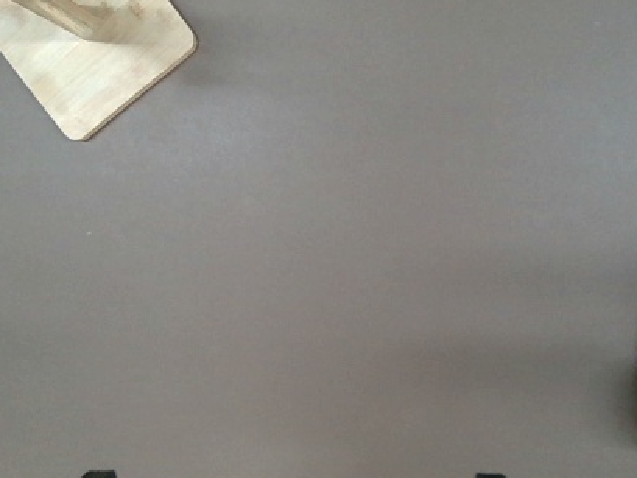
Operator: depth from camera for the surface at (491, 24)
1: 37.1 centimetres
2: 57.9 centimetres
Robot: 2
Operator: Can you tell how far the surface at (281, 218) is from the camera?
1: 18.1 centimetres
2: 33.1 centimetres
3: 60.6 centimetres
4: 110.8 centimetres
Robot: 3
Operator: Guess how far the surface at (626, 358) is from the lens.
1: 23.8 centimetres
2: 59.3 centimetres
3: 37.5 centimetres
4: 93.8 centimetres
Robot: 2
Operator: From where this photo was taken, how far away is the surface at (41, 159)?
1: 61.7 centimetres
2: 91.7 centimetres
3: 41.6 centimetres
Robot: 1
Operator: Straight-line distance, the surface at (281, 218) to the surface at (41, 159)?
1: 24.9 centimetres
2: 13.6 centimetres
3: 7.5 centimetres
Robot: 1
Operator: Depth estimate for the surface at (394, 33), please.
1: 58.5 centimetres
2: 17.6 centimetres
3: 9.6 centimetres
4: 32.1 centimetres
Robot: 1
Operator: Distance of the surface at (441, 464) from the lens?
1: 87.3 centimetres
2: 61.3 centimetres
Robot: 2
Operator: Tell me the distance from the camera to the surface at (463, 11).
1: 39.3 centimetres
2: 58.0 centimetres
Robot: 2
